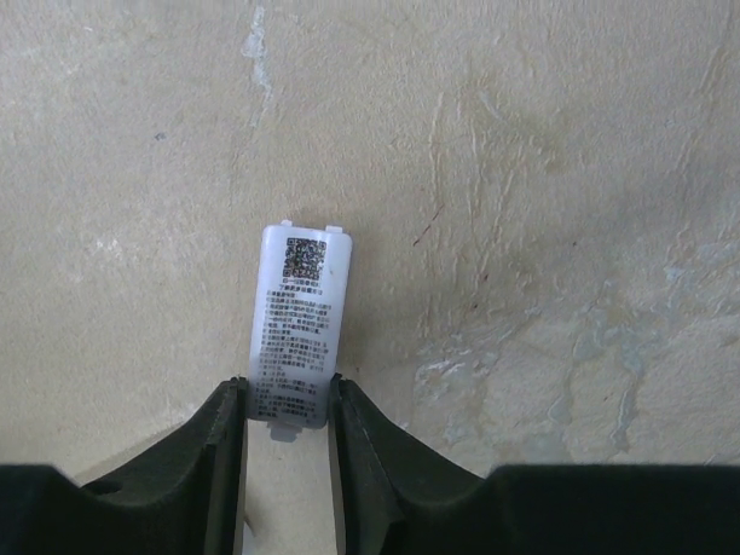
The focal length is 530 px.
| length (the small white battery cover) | 2.1 inches. |
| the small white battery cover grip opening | 0.9 inches. |
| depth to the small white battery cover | 5.6 inches. |
